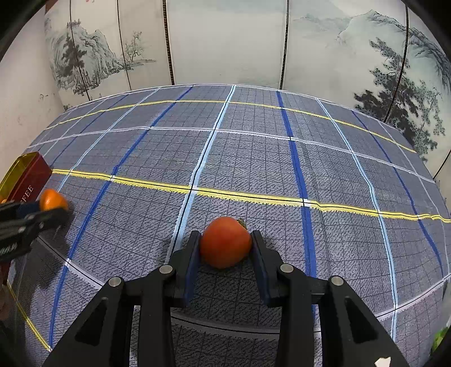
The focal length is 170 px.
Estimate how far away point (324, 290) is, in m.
0.06
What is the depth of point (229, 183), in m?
0.16
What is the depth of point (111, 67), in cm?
75.6
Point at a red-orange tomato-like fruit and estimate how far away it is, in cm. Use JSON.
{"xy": [226, 242], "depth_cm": 9.8}
